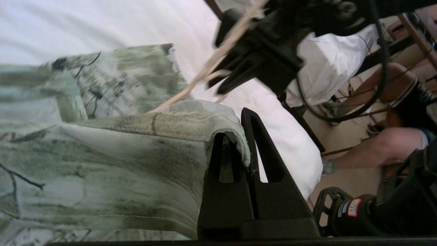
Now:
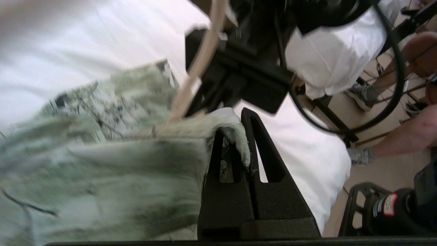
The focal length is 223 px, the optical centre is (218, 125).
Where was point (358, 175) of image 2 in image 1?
[320, 183]
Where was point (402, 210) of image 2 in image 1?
[364, 212]
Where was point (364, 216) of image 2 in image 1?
[329, 216]
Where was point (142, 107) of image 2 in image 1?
[142, 86]
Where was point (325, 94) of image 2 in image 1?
[303, 104]
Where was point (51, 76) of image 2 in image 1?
[50, 38]
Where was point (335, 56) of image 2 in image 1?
[318, 70]
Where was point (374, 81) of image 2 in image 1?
[345, 99]
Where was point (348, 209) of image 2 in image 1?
[316, 209]
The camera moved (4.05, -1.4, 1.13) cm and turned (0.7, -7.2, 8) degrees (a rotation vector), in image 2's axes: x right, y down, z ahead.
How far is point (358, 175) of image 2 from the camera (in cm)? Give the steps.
Same point in image 1: (320, 183)
Lens distortion: small
With the camera's turn undone = (320, 183) rotated by (-0.7, 7.2, -8) degrees = (365, 172)
Disparity in x = 365 - 358 = 7 px, too small to triangulate
Depth by eye ≈ 129.6 cm
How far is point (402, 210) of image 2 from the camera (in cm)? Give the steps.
Same point in image 1: (364, 212)
Lens distortion: small
With the camera's turn undone = (364, 212) rotated by (-0.7, 7.2, -8) degrees = (421, 199)
Disparity in x = 421 - 402 = 19 px
Pixels from centre = 421 - 218 = 203 px
Depth = (focal length · move right - pixels from centre · move ahead) / disparity = (223 · 4.05 - 203 · 1.13) / 19 = (903.15 - 229.39) / 19 = 673.76 / 19 = 35.5 cm
